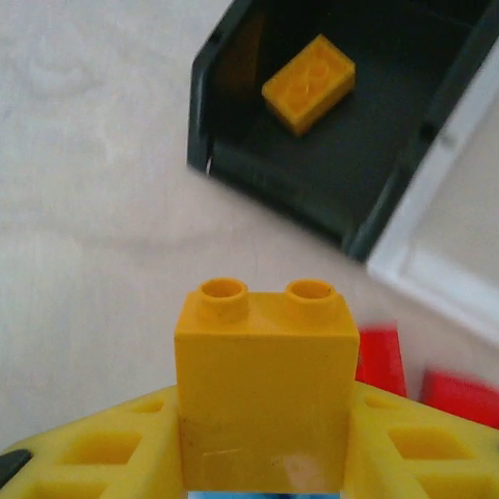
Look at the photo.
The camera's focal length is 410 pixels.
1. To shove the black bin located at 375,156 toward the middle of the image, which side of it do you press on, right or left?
right
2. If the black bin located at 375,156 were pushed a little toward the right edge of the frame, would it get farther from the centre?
yes
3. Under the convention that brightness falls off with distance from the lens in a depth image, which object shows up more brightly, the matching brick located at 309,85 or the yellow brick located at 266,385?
the yellow brick
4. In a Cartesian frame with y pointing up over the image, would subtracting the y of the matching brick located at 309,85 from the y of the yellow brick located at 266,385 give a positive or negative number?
negative
